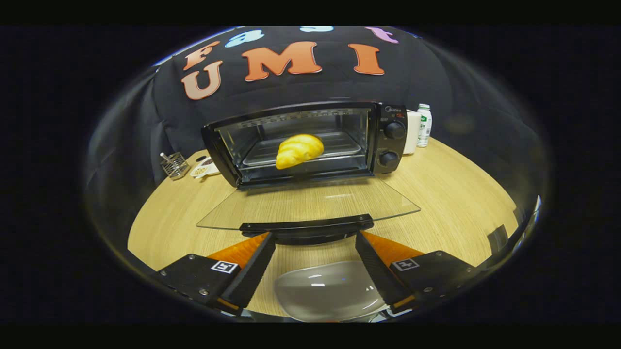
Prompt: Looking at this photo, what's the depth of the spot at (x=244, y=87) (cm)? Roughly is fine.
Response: About 66 cm.

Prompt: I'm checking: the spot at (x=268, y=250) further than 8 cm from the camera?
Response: Yes.

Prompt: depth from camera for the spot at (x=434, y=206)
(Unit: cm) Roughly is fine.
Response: The camera is 23 cm from the spot at (x=434, y=206).

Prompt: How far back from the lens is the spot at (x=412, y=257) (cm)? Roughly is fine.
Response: Estimated at 8 cm.

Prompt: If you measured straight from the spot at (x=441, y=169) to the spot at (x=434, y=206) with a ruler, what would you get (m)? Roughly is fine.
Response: I get 0.18 m.

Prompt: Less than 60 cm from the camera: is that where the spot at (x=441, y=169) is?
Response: Yes.

